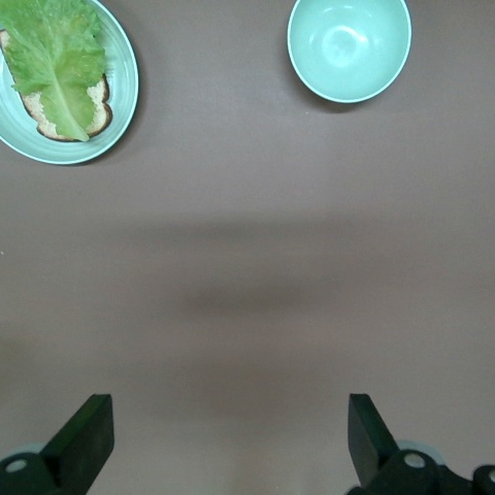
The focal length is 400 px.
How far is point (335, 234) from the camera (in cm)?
53.6
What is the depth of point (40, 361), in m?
0.575
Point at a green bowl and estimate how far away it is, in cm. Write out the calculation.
Position in the image: (349, 45)
Edges: (289, 51), (408, 51)
Size in pixels = 408 - 289 = 119 px
Actual size ~ 13.2 cm
Distance from the camera = focal length * actual size / size in pixels = 400 * 13.2 / 119 = 44.4 cm
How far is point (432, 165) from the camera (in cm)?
51.6
